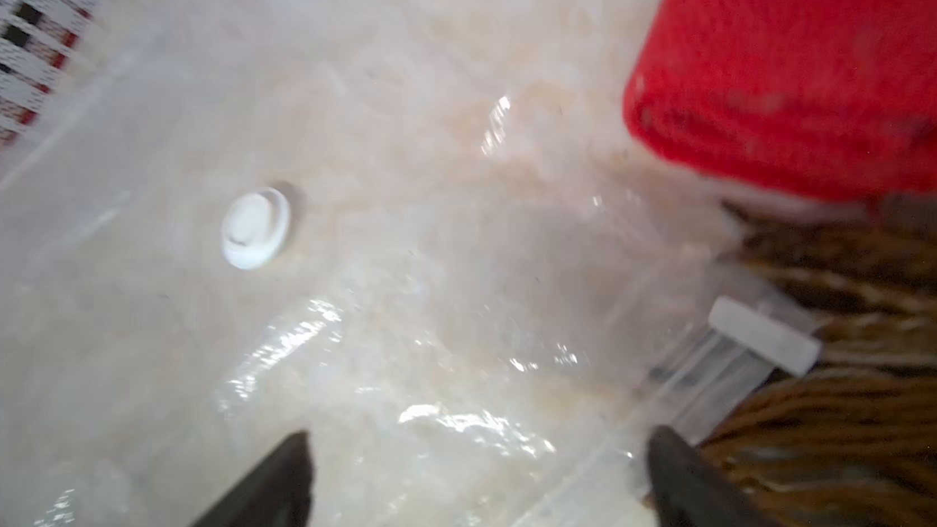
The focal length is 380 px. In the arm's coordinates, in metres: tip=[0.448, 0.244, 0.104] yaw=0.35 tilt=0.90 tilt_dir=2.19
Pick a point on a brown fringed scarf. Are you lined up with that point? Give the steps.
Brown fringed scarf: at (865, 412)
Spot straight below the gripper: (536, 444)
Offset right in the picture ≈ 0.111 m
Offset up in the picture ≈ 0.012 m
Picture right, in the arm's axes = (cos(yaw), sin(yaw)) = (cos(0.35), sin(0.35)) = (0.939, 0.343)
Picture up, in the arm's axes = (-sin(yaw), cos(yaw)) = (-0.343, 0.939)
Move = offset right · picture right + offset up · picture up = 0.111 · (0.939, 0.343) + 0.012 · (-0.343, 0.939) = (0.100, 0.049) m
Target = tip + move = (0.448, 0.244) + (0.100, 0.049) = (0.548, 0.293) m
Length of the move = √(0.100² + 0.049²) = 0.111 m
Lined up (within 0.02 m)? 0.111 ≥ 0.02, so no
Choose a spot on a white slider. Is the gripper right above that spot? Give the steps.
White slider: at (759, 338)
Spot straight below the gripper: (536, 444)
Offset right in the picture ≈ 0.090 m
Offset up in the picture ≈ 0.036 m
Picture right, in the arm's axes = (cos(yaw), sin(yaw)) = (cos(0.35), sin(0.35)) = (0.939, 0.343)
Picture up, in the arm's axes = (-sin(yaw), cos(yaw)) = (-0.343, 0.939)
Move = offset right · picture right + offset up · picture up = 0.090 · (0.939, 0.343) + 0.036 · (-0.343, 0.939) = (0.072, 0.065) m
Target = tip + move = (0.448, 0.244) + (0.072, 0.065) = (0.520, 0.309) m
Length of the move = √(0.072² + 0.065²) = 0.097 m
Lined up (within 0.02 m)? 0.097 ≥ 0.02, so no
